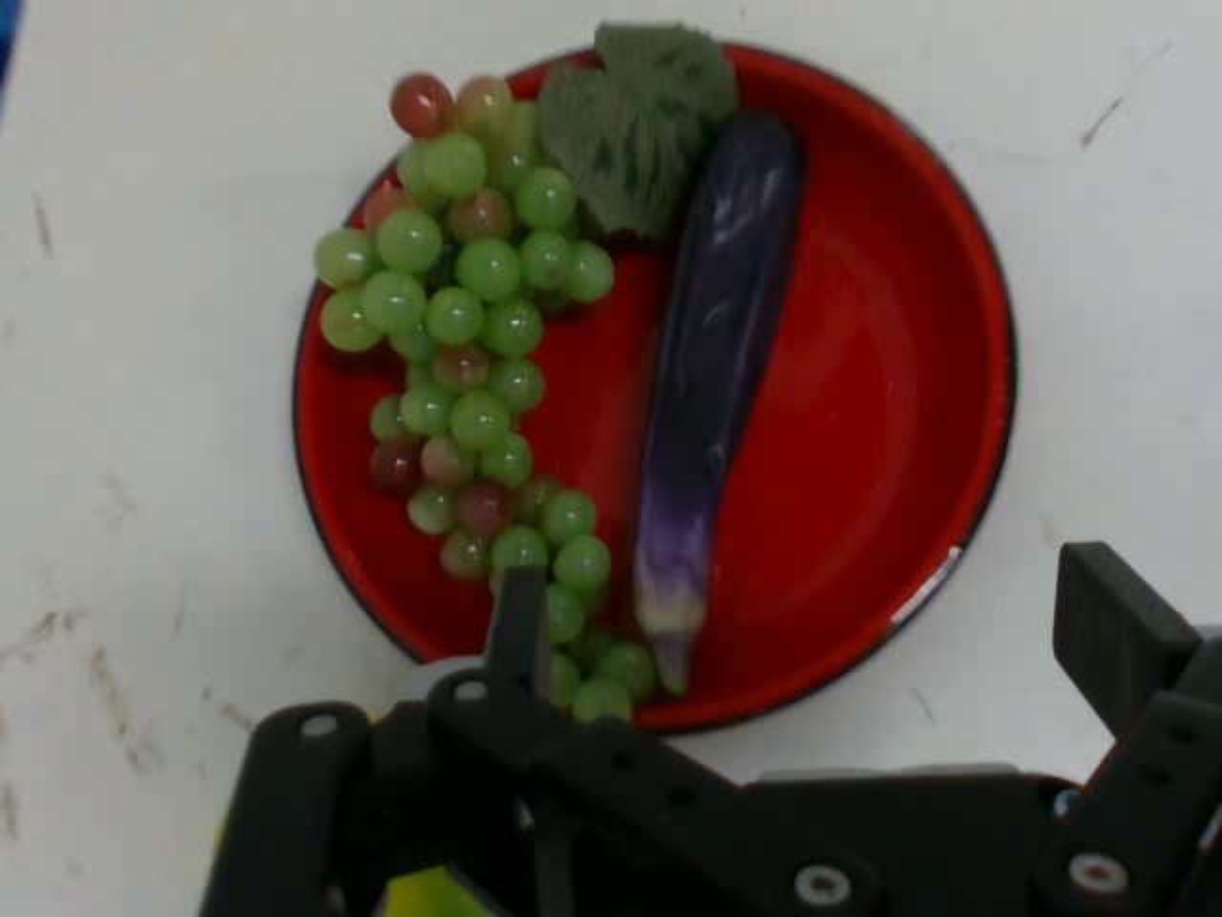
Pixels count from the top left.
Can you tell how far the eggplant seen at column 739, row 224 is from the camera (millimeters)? 385
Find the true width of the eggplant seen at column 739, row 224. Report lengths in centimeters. 3.4
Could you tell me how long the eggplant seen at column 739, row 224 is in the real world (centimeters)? 18.7
